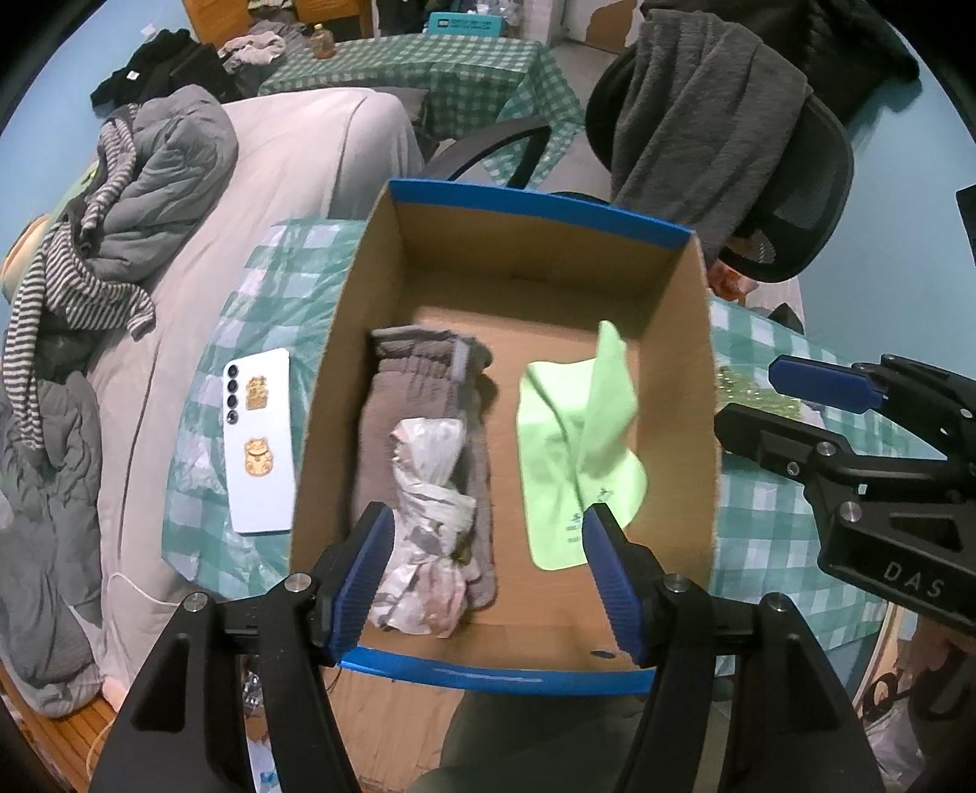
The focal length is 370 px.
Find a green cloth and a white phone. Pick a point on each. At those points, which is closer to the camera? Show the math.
Green cloth: at (574, 416), depth ≈ 26.3 cm
White phone: at (255, 381), depth ≈ 29.4 cm
Compare the depths: 26.3 < 29.4
Closer: green cloth
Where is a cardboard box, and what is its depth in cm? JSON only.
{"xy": [523, 271], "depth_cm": 31.1}
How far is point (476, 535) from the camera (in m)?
0.255
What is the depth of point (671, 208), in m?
0.520
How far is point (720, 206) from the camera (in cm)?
45.9
